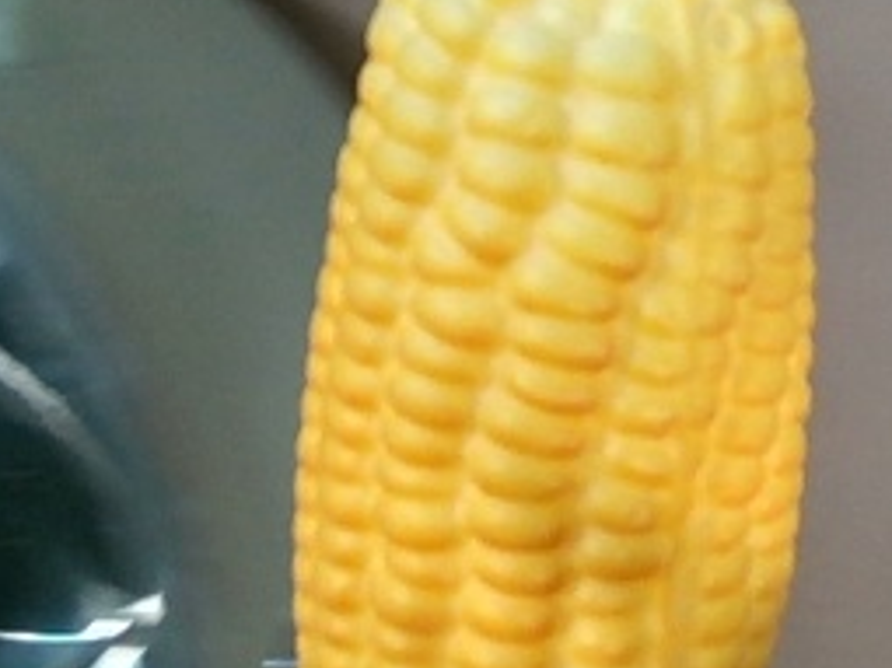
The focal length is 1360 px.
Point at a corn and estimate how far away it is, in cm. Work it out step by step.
Pixel: (554, 386)
Opposite edges: (323, 269), (808, 306)
Apparent span = √((808 - 323)² + (306 - 269)²) = 486 px
Physical span ≈ 3.9 cm
Depth = focal length × physical span / apparent span = 1360 × 3.9 / 486 = 10.9 cm
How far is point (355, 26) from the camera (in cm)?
31.3
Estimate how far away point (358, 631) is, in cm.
11.2
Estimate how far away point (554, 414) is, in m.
0.10
